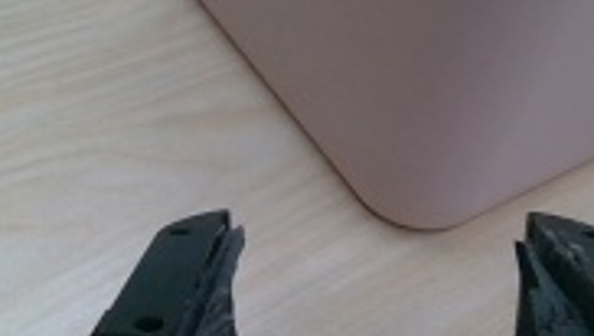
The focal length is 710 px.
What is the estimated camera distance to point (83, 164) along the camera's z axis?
18.9 cm

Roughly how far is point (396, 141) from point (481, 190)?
0.091 feet

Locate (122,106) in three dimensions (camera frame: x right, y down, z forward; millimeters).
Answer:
(-49, -17, 204)

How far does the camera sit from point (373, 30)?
0.155 m

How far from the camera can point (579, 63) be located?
152 millimetres

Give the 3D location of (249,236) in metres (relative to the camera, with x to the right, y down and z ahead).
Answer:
(-0.012, 0.018, 0.178)

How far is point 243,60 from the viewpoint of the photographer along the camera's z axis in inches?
8.74

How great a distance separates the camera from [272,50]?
0.658 ft

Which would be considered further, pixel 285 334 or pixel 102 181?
pixel 102 181

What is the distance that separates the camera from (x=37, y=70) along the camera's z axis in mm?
210

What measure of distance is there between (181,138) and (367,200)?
0.179 ft

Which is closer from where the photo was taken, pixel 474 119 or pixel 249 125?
pixel 474 119

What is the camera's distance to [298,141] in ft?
0.661

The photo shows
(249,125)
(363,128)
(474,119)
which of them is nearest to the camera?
(474,119)

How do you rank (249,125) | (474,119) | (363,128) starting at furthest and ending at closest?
(249,125) → (363,128) → (474,119)

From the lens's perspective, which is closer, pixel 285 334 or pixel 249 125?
pixel 285 334

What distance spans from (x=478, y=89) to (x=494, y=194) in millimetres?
43

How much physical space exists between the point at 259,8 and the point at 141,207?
63 mm

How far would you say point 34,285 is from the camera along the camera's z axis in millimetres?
163

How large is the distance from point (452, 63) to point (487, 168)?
0.033 metres

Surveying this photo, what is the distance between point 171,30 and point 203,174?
0.060m

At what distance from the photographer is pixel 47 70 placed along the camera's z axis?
0.692ft

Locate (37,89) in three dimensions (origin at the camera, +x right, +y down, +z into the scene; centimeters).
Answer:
(-7.3, -2.2, 20.5)
